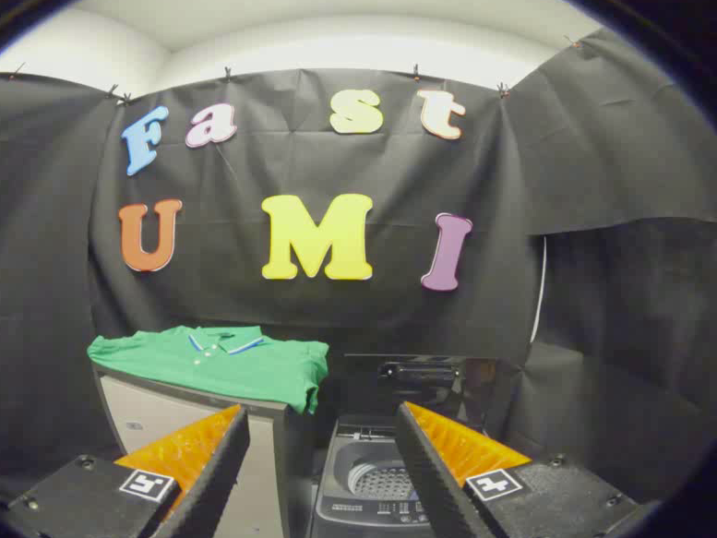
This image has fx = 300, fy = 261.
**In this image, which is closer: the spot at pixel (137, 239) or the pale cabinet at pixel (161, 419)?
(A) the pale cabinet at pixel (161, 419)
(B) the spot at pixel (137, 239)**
A

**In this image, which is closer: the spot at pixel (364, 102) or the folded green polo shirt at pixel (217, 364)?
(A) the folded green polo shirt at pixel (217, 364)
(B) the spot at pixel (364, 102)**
A

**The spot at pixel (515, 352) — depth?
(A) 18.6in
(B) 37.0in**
B

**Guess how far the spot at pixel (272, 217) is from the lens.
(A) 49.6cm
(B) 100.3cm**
B

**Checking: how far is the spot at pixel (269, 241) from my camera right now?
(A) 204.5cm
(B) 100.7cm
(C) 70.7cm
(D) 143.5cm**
B

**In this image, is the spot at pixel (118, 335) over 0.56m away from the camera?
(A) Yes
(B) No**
A

